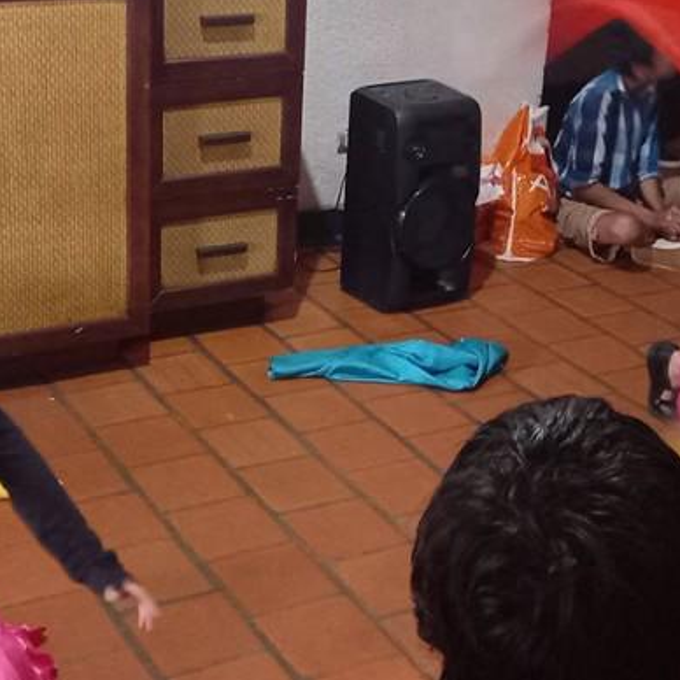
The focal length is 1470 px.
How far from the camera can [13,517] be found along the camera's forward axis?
120 inches

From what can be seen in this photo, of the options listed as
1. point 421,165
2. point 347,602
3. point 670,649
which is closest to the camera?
point 670,649

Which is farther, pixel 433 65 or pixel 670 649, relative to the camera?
pixel 433 65

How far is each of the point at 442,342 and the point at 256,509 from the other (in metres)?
1.08

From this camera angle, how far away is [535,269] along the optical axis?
467 centimetres

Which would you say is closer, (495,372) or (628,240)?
(495,372)

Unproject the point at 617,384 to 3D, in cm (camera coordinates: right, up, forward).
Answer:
(72, -12, 383)

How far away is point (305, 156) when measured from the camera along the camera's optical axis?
4677 mm

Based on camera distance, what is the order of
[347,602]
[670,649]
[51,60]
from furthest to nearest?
[51,60]
[347,602]
[670,649]

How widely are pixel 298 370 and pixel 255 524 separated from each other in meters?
0.79

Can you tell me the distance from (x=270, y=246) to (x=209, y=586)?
1.40 meters

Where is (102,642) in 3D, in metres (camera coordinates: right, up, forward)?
(-0.43, -0.54, 2.66)

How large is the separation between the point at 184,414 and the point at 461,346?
2.63 ft

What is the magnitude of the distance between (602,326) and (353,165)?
859mm

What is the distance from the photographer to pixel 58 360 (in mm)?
3778

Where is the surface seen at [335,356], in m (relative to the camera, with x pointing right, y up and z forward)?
(-0.01, -0.04, 3.85)

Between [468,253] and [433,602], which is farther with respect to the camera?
[468,253]

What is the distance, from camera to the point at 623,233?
184 inches

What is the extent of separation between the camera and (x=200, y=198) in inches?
152

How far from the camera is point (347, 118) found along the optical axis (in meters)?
4.64

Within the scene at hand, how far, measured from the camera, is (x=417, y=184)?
13.7 ft

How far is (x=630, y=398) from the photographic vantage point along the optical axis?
3728 mm

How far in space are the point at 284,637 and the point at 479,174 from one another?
6.71 feet
